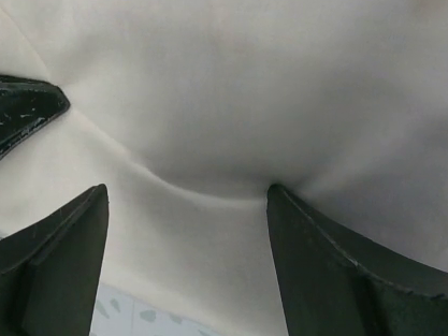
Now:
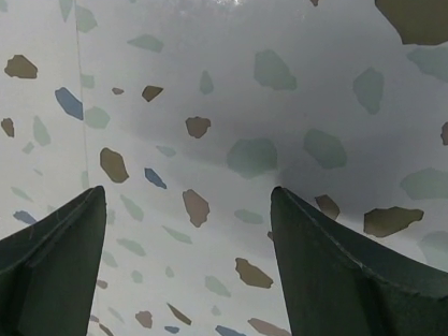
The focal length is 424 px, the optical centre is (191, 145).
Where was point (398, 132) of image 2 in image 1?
hidden
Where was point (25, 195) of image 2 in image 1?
hidden
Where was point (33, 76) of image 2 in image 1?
hidden
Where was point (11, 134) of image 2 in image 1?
hidden
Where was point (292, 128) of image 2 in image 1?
hidden
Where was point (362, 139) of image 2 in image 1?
hidden
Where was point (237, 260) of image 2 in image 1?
out of view
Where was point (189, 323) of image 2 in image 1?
out of view
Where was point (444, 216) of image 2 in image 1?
out of view
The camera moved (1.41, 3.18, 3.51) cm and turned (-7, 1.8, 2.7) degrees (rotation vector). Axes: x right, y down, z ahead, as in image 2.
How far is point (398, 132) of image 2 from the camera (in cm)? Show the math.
In image 1: hidden, so can't triangulate
Depth ≈ 12.1 cm
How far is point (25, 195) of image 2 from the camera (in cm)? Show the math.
In image 1: hidden, so can't triangulate
Depth ≈ 23.5 cm
